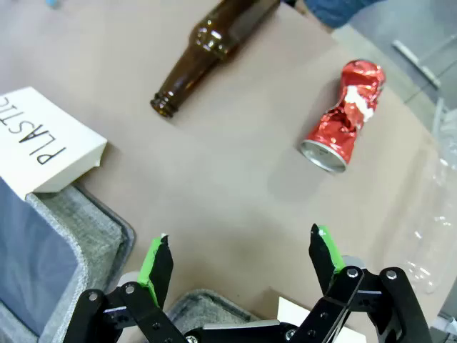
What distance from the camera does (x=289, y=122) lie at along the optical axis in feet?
0.82

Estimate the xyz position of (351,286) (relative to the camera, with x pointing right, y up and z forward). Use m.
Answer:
(0.048, -0.040, 0.085)

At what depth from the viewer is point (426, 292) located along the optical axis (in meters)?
0.22

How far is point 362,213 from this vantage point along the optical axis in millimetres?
235

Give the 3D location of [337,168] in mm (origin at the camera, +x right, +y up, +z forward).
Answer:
(110, 10, 235)

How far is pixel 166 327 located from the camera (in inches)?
2.93

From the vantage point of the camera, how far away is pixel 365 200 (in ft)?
0.78

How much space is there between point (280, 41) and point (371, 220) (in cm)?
21.8

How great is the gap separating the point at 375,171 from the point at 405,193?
0.05 meters

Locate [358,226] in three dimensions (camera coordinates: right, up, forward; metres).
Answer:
(0.134, -0.047, 0.233)

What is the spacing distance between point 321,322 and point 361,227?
195mm

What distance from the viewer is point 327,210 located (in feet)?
0.78

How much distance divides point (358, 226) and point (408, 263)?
8.2 cm

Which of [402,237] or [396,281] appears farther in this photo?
[402,237]

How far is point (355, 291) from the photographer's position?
0.269 feet

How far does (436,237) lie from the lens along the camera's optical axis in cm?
22.8

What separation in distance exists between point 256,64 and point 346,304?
9.80 inches

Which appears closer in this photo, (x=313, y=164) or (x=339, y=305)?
(x=339, y=305)

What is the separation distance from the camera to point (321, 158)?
0.784ft

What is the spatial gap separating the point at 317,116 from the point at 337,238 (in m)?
0.12

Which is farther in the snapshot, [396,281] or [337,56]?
[337,56]
